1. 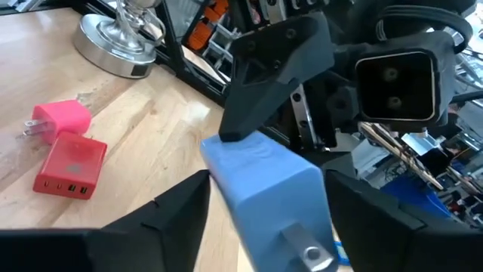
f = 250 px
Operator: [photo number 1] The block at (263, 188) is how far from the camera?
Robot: 7.6 centimeters.
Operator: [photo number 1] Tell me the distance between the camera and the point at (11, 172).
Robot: 20.5 centimeters.
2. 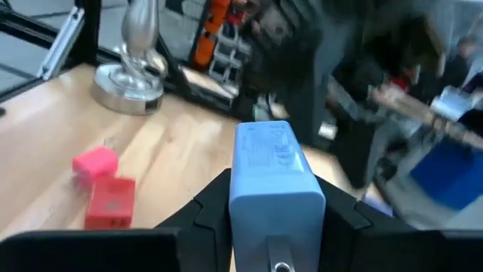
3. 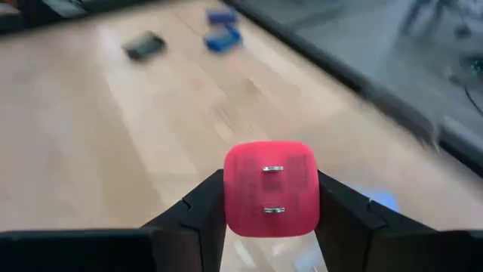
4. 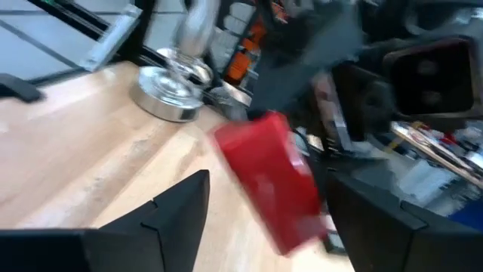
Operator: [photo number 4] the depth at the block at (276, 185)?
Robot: 9.0 centimeters.
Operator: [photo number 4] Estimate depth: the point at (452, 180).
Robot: 262.5 centimeters.
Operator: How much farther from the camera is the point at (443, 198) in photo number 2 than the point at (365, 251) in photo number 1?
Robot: 243.6 centimeters.
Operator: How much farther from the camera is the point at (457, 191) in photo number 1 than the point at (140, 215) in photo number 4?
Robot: 458.3 centimeters.
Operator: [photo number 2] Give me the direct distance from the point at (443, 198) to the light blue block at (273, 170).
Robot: 326.3 centimeters.
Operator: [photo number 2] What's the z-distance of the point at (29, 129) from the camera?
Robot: 32.0 centimeters.
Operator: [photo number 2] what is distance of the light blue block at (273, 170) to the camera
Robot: 7.8 centimeters.
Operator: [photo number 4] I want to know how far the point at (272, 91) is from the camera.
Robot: 10.2 centimeters.
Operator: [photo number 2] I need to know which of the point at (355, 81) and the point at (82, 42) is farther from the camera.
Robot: The point at (82, 42).
